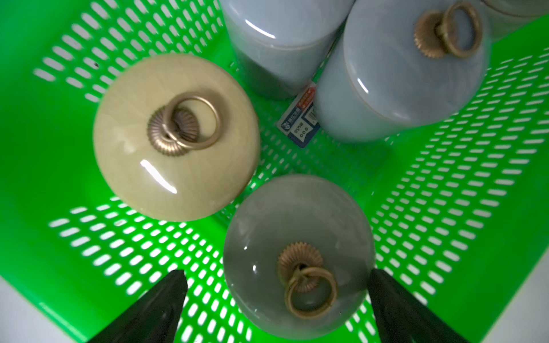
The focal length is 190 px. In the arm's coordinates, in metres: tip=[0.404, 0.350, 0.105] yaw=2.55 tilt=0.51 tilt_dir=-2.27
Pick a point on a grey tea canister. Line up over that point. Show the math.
Grey tea canister: pixel (297, 235)
Where the gripper would land: (276, 279)
Offset right in the image ≈ 0.009 m
Offset up in the image ≈ 0.022 m
Image right, in the arm's axes = (cos(yaw), sin(yaw)) = (cos(2.55), sin(2.55)) = (-0.830, 0.558)
Image up, in the arm's axes = (-sin(yaw), cos(yaw)) = (-0.558, -0.830)
Move = offset right * image right + offset up * image up = 0.009 * (-0.830, 0.558) + 0.022 * (-0.558, -0.830) = (-0.020, -0.013) m
Target = tip + move = (0.404, 0.350) + (-0.020, -0.013) = (0.384, 0.337) m
Length of the move = sqrt((-0.020)^2 + (-0.013)^2) = 0.024 m
Lined up to begin with (within 0.02 m)? 0.024 >= 0.02, so no
